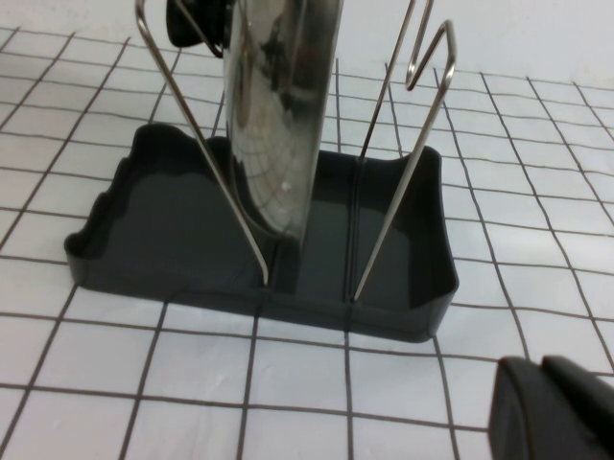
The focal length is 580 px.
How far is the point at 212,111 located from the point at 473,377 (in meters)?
0.288

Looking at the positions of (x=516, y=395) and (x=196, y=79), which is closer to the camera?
(x=516, y=395)

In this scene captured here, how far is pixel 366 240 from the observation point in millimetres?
374

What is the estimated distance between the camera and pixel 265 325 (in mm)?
314

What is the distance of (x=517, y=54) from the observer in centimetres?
57.0

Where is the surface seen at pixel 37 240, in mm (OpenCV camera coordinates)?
(-153, -1, 337)

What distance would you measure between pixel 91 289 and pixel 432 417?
189mm

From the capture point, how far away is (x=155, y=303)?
1.032 ft

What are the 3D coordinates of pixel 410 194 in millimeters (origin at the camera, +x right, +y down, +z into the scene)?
(71, -33, 392)

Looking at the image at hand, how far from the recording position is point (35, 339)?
289 mm

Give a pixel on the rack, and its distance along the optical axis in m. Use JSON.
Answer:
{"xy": [192, 264], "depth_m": 0.340}

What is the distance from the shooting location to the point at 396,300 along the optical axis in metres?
0.335

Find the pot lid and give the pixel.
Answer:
(277, 114)

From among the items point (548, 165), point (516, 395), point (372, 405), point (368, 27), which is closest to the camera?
point (516, 395)

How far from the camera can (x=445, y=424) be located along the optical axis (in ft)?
0.933

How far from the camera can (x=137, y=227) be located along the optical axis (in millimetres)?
355

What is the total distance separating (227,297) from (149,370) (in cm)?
5.3

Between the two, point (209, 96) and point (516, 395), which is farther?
point (209, 96)

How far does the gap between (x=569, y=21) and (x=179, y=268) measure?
0.440 m
